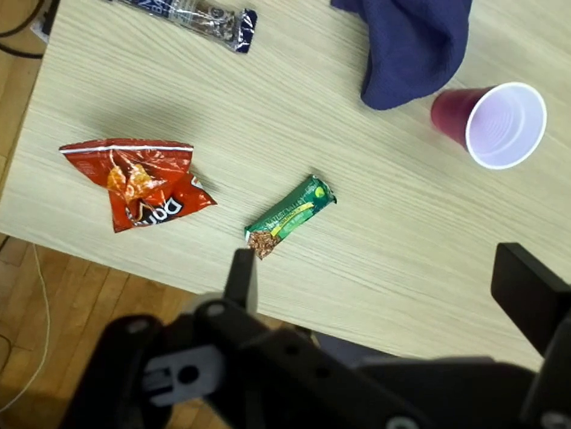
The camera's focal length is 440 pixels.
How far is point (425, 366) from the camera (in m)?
0.092
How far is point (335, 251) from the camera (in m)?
0.625
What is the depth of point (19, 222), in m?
0.536
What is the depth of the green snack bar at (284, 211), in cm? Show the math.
Real size ~ 4.1 cm
Opposite edges: (278, 202), (297, 227)
Size in pixels = sqrt((297 - 278)**2 + (227 - 202)**2) = 31 px
Depth = focal length * real size / size in pixels = 440 * 4.1 / 31 = 58.2 cm
